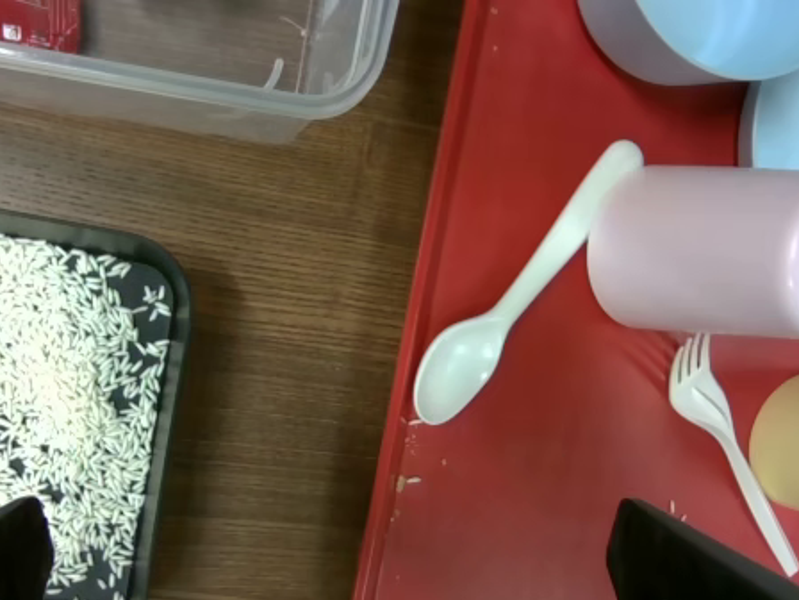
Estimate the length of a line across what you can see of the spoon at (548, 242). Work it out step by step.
True size ≈ 15.7 cm
Edge pixels: (419, 415), (624, 141)
Apparent size = sqrt((624 - 419)^2 + (415 - 141)^2) = 342 px
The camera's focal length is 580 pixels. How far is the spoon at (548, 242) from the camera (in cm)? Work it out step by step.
Depth = focal length * true size / apparent size = 580 * 15.7 / 342 = 26.6 cm
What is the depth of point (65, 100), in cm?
21.9
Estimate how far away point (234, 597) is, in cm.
26.3
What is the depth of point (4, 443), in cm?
23.5
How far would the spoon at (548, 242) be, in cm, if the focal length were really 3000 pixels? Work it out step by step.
Depth = focal length * true size / apparent size = 3000 * 15.7 / 342 = 137.7 cm
